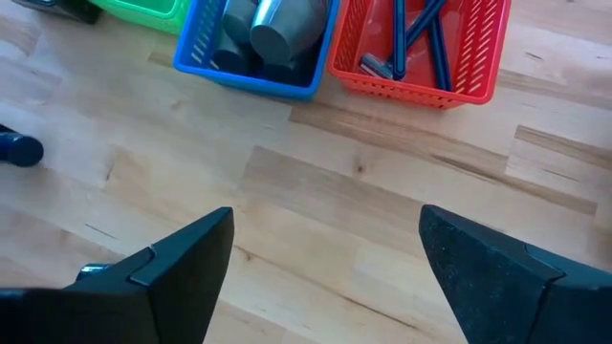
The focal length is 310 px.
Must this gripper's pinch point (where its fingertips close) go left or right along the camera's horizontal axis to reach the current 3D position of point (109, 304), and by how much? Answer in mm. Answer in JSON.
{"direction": "left", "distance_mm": 41}

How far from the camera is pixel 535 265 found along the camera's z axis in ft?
0.211

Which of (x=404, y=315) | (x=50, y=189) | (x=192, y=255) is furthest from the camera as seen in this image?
(x=50, y=189)

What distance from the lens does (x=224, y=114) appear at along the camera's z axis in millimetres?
286

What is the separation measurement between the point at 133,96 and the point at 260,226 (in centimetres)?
17.8

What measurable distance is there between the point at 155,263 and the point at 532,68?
319 millimetres

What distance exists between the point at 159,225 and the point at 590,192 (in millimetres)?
359

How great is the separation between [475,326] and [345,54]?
21.3cm

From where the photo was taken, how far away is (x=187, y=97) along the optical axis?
0.957 ft

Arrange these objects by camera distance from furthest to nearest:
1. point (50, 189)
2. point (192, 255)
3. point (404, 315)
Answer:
point (50, 189)
point (404, 315)
point (192, 255)

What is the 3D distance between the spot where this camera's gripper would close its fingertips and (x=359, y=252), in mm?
157

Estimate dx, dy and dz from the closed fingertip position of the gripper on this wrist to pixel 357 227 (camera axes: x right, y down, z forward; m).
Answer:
(0.033, 0.027, 0.149)

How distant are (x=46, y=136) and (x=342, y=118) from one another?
289mm

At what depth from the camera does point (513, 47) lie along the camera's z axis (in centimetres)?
26.7

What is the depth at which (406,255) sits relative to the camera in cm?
25.1

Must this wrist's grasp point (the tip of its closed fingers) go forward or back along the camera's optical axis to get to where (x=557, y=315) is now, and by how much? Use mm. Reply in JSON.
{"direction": "back", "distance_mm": 53}

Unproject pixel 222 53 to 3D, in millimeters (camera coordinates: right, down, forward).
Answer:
(-66, -96, 248)

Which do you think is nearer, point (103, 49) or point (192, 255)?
point (192, 255)

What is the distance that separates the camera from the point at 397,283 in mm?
249

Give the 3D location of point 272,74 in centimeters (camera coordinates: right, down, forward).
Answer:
(-2.6, -7.8, 24.6)

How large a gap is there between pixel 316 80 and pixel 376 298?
0.575ft

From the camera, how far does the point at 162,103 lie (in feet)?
0.964

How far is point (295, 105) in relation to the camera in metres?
0.280

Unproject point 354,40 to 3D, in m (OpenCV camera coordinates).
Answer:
(0.042, -0.112, 0.263)

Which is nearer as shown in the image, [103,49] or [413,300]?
[413,300]

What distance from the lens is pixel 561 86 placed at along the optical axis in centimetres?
25.8

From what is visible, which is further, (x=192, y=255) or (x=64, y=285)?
(x=64, y=285)
